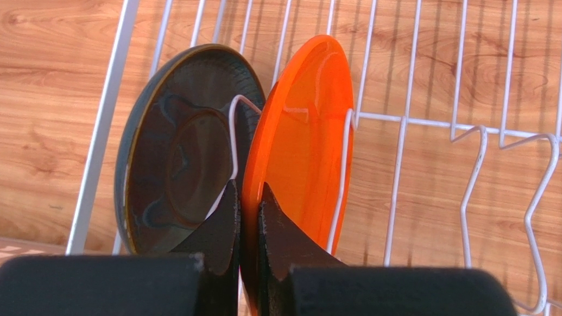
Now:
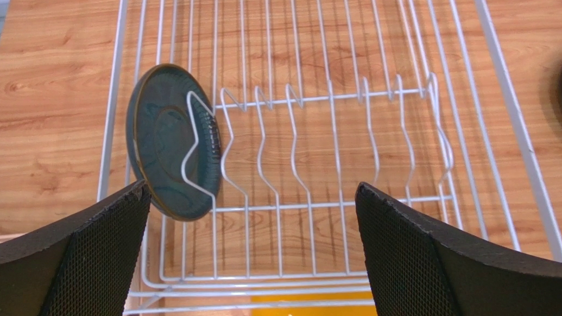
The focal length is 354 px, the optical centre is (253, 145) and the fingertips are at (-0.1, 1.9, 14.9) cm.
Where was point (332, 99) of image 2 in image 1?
[454, 129]
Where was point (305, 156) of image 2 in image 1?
[391, 200]
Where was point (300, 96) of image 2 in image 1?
[405, 112]
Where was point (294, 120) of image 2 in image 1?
[386, 144]
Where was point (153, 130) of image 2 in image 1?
[171, 139]
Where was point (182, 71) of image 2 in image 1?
[232, 57]
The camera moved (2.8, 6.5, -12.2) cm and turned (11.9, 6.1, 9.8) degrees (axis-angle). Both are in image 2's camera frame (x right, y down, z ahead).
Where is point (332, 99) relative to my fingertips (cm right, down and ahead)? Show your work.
Match in image 1: (454, 129)
Lens distortion: small
Corrected for the turn = (454, 129) rotated by (-11.9, -6.1, -9.8) degrees = (408, 172)
Shift in x = 408 - 332 = 76 px
Pixels from centre = 408 - 253 = 155 px
Depth = (focal length × move right - pixels from centre × move ahead) / shift = (354 × 2.8 - 155 × (-12.2)) / 76 = (991.2 - (-1891)) / 76 = 2882.2 / 76 = 37.9 cm
Right of the camera = (x - centre x) × depth / focal length = (332 - 253) × 37.9 / 354 = 8.5 cm
Down from the camera = (y - centre y) × depth / focal length = (99 - 145) × 37.9 / 354 = -4.9 cm
Offset = (right, down, depth) - fingertips = (8.5, -4.9, 37.9) - (-0.1, 1.9, 14.9) = (8.6, -6.8, 23.0) cm
Would the fingertips close on that exact spot? no
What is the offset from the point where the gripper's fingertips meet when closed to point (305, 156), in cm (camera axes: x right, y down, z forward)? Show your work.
Match in image 1: (391, 200)
Lens distortion: small
Corrected for the turn = (391, 200) rotated by (-11.9, -6.1, -9.8) degrees = (368, 253)
Shift in y = 253 - 156 = 97 px
Pixels from centre = 253 - 145 = 108 px
Depth = (focal length × move down - pixels from centre × move ahead) / shift = (354 × 6.5 - 108 × (-12.2)) / 97 = (2301 - (-1317.6)) / 97 = 3618.6 / 97 = 37.3 cm
Right of the camera = (x - centre x) × depth / focal length = (305 - 253) × 37.3 / 354 = 5.5 cm
Down from the camera = (y - centre y) × depth / focal length = (156 - 145) × 37.3 / 354 = 1.2 cm
Offset = (right, down, depth) - fingertips = (5.5, 1.2, 37.3) - (-0.1, 1.9, 14.9) = (5.6, -0.7, 22.4) cm
Would the fingertips close on that exact spot? no
